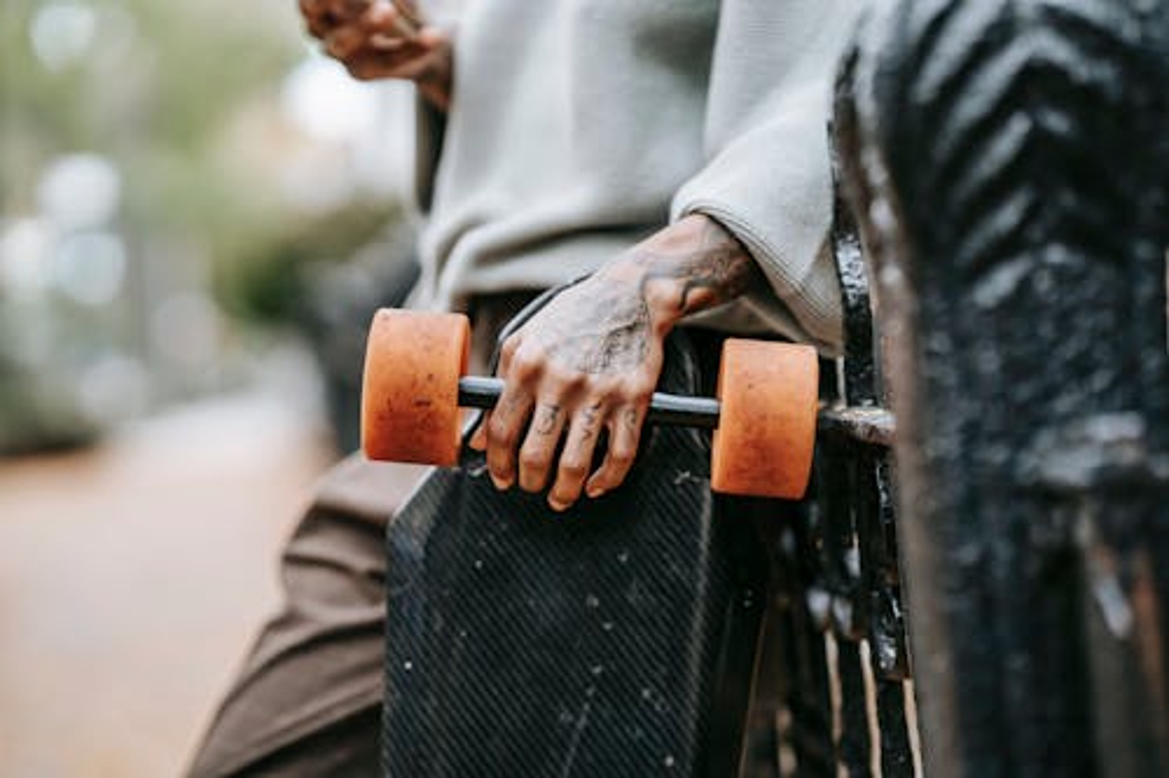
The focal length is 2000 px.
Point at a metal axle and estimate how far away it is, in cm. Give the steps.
Pixel: (658, 405)
Endpoints: (459, 391), (716, 414)
Size in the image = √((716 - 459)² + (414 - 391)²) = 258 px
Real size ≈ 14.1 cm
Distance = focal length · real size / size in the image = 2000 · 14.1 / 258 = 109.3 cm
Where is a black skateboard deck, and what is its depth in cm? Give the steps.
Pixel: (576, 622)
Endpoints: (389, 692), (763, 552)
Size in the image = √((763 - 389)² + (692 - 552)²) = 399 px
Real size ≈ 22.8 cm
Distance = focal length · real size / size in the image = 2000 · 22.8 / 399 = 114.3 cm
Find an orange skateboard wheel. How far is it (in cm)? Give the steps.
Pixel: (765, 419)
Endpoints: (758, 496), (772, 344)
Size in the image = √((772 - 758)² + (496 - 344)²) = 153 px
Real size ≈ 8.2 cm
Distance = focal length · real size / size in the image = 2000 · 8.2 / 153 = 107.2 cm
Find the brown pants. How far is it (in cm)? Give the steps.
Pixel: (326, 624)
Endpoints: (265, 774), (480, 302)
Size in the image = √((480 - 265)² + (774 - 302)²) = 519 px
Real size ≈ 35.5 cm
Distance = focal length · real size / size in the image = 2000 · 35.5 / 519 = 136.8 cm
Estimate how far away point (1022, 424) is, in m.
0.788
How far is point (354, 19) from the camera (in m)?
1.423
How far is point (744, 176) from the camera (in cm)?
115.7
